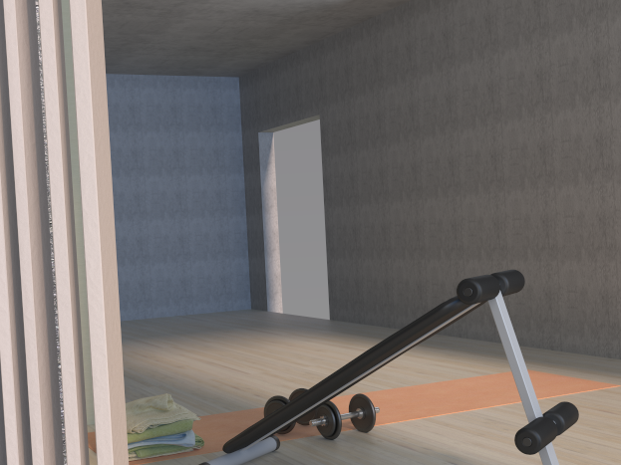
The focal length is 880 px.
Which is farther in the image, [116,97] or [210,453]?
[116,97]

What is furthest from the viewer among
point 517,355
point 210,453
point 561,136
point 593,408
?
point 561,136

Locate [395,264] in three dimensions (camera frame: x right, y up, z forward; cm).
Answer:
(74, -28, 783)

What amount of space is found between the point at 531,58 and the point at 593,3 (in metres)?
0.61

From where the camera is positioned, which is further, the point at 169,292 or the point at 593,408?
the point at 169,292

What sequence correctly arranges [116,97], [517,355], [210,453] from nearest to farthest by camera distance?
[517,355], [210,453], [116,97]

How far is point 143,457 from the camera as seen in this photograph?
359cm

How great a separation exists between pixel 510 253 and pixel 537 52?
4.66 feet

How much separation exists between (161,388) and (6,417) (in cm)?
462

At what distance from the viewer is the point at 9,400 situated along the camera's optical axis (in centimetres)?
79

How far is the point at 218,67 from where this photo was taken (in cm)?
983

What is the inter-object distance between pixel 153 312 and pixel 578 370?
5.73m

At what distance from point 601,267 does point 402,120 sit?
244 cm

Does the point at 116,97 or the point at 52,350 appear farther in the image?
the point at 116,97

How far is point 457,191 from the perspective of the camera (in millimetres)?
7038

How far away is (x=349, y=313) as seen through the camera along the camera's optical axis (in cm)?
855

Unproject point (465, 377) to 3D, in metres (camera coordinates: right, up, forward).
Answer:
(0.91, -0.86, 5.25)

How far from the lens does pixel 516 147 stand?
21.1ft

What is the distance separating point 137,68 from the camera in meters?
9.56

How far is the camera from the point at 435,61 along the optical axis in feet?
23.7

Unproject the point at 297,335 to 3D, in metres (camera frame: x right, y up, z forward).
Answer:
(-0.11, -0.90, 7.73)

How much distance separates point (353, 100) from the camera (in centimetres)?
831

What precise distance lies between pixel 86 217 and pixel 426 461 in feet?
9.32
